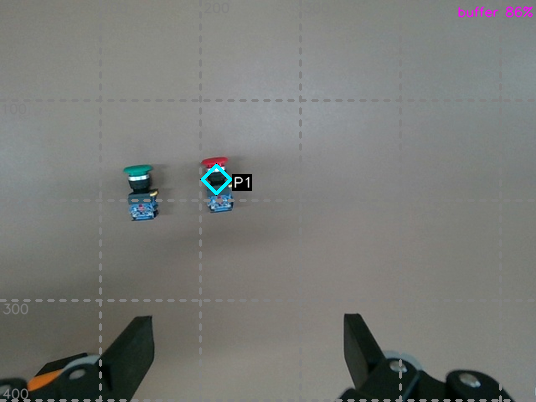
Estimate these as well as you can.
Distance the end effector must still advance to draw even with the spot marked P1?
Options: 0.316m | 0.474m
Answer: 0.316m
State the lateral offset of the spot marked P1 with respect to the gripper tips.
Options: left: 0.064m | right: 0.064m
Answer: left: 0.064m
